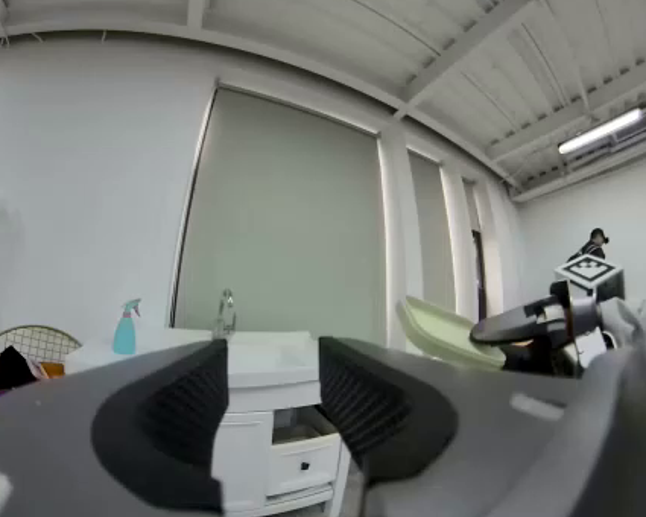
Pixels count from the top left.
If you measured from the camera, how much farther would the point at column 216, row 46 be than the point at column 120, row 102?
By about 36.8 centimeters.
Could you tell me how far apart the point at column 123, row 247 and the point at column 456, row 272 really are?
It's about 280.2 centimeters.
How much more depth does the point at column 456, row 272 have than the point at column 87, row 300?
162.5 centimeters.
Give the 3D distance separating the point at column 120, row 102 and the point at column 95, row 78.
That's roughly 34.9 centimeters.
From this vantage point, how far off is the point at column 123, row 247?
Around 84.3 centimeters.
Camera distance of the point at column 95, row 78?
The camera is 75.9 centimeters from the point at column 95, row 78.
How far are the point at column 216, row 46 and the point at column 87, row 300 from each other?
199.2 centimeters
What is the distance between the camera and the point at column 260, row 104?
Approximately 151.5 centimeters.
